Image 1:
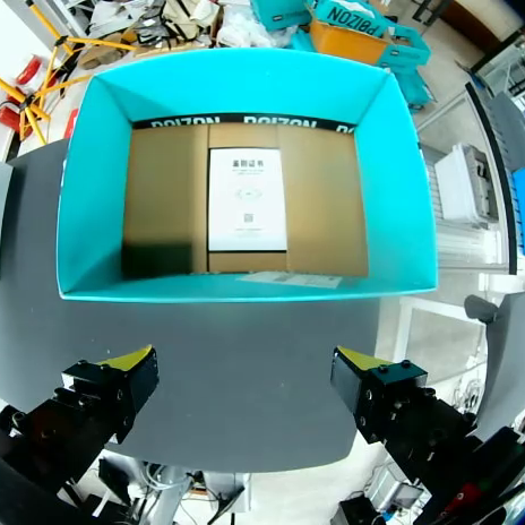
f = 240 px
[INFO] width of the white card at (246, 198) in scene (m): 0.113
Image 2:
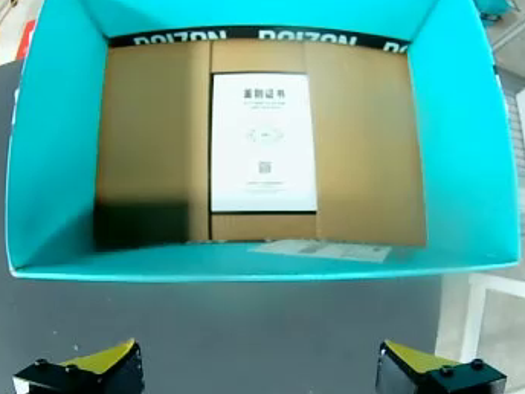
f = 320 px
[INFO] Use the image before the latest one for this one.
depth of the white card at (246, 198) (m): 0.345
